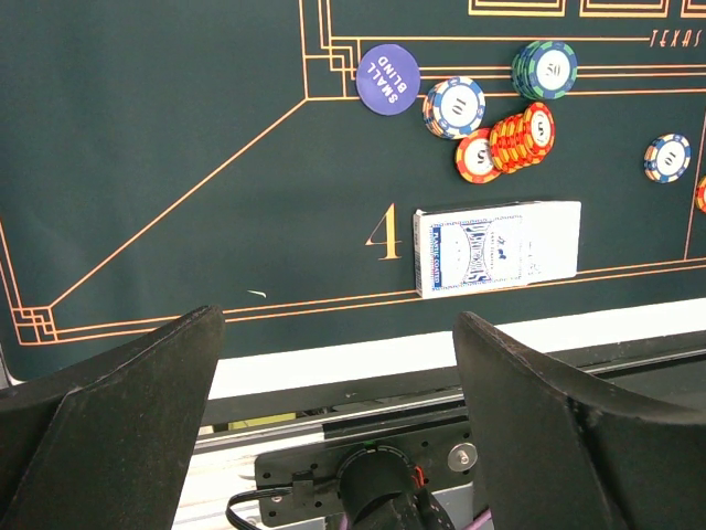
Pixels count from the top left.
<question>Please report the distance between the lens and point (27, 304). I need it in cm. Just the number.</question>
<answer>30.1</answer>
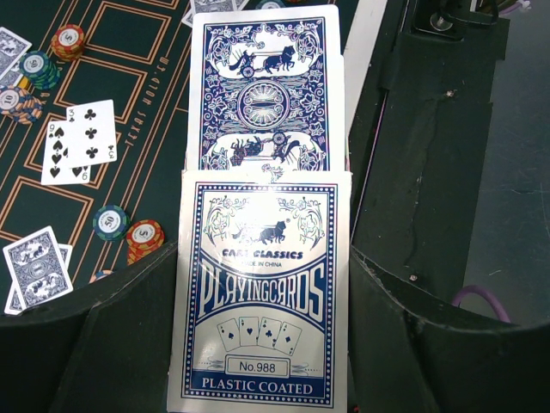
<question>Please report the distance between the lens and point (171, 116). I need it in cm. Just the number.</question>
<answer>44.0</answer>
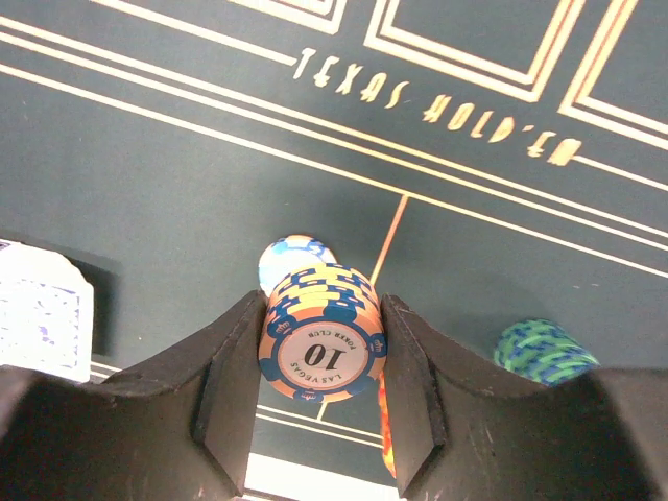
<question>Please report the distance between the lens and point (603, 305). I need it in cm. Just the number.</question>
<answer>21.7</answer>
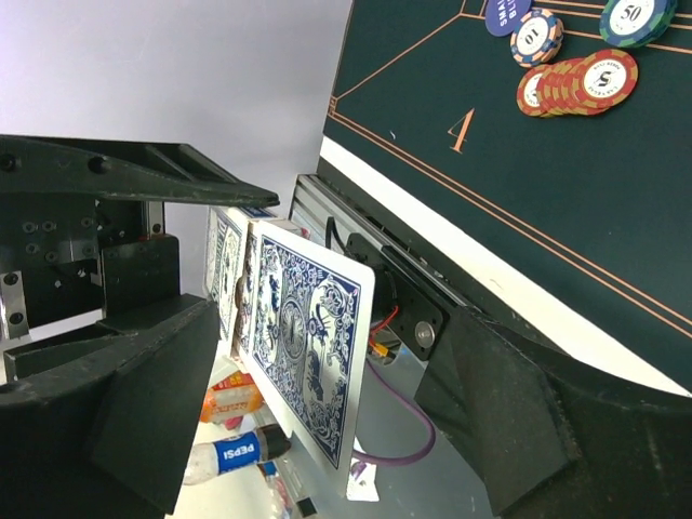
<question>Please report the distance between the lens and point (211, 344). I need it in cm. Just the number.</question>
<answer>13.9</answer>
